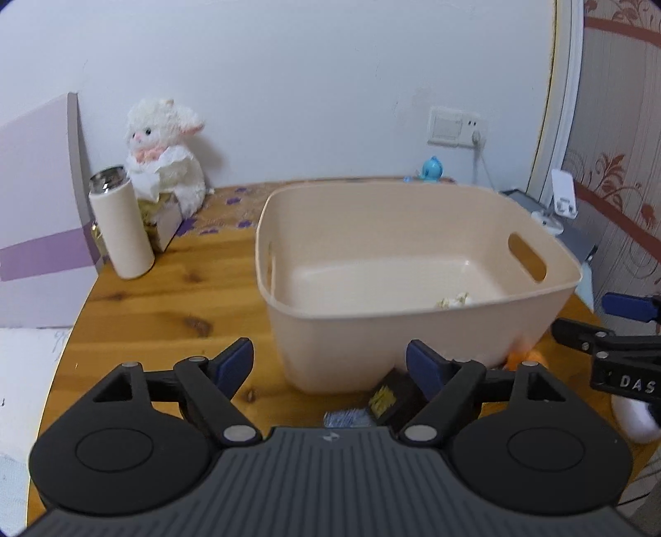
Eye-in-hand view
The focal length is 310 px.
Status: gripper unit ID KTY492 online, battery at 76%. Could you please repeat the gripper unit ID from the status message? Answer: KTY492
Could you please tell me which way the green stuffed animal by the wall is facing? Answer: The stuffed animal is white, not green.
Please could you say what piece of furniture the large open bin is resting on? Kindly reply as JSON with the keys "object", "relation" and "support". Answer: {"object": "large open bin", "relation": "on", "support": "wooden table"}
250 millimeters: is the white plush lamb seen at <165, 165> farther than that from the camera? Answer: yep
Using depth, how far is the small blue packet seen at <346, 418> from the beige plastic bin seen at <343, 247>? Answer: 219 millimeters
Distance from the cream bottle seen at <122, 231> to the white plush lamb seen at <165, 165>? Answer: 162 millimeters
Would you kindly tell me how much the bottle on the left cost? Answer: I'm sorry, but the photo can't show what the bottle cost.
